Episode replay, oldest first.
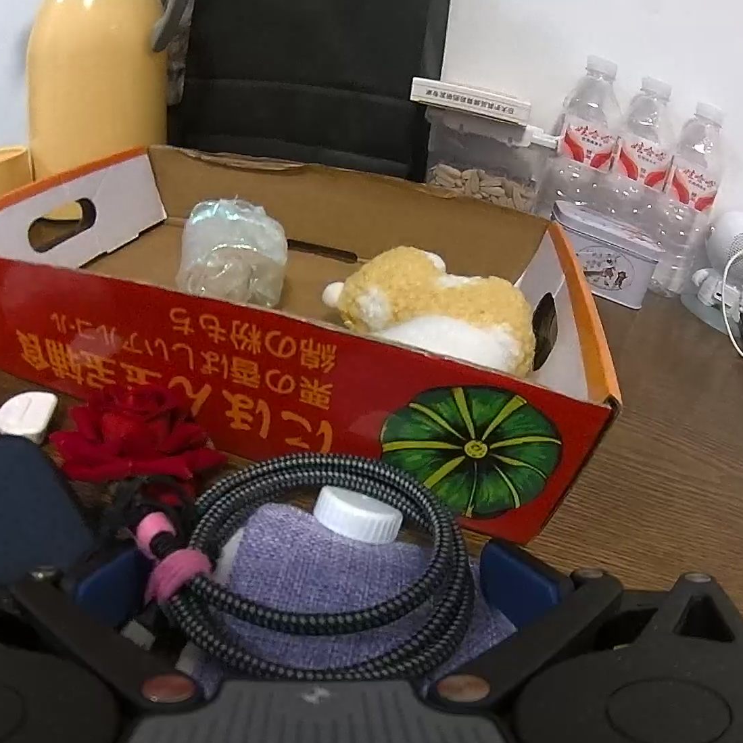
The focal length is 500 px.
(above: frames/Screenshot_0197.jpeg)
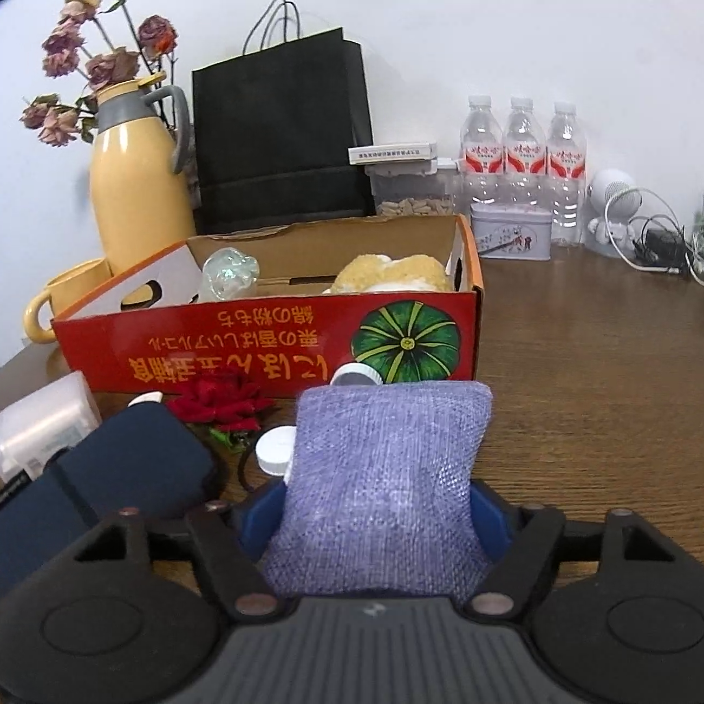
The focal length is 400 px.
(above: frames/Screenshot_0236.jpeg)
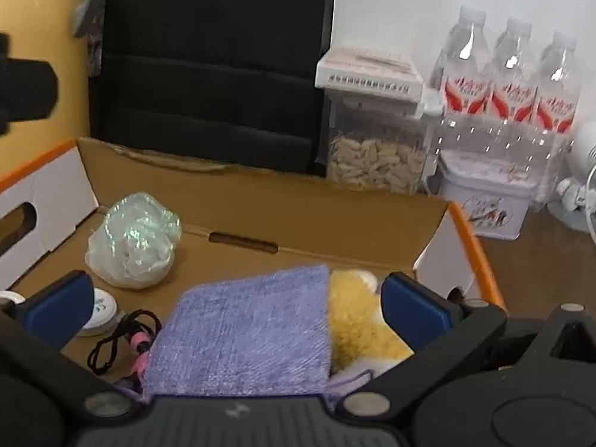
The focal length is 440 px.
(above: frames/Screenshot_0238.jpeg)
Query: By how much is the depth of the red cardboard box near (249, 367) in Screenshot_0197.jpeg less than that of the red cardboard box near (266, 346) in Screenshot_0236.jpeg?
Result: 6.3 cm
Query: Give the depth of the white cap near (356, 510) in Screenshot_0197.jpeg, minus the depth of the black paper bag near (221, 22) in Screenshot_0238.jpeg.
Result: -29.0 cm
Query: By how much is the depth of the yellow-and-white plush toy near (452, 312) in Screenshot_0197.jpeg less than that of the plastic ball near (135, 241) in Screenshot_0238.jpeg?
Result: 7.6 cm
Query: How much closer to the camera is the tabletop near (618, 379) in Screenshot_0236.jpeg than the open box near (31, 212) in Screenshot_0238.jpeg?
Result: 7.5 cm
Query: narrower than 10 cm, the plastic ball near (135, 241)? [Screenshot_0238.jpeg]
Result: yes
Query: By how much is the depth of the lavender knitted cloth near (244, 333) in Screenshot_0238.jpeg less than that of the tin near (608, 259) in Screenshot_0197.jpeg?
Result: 16.3 cm
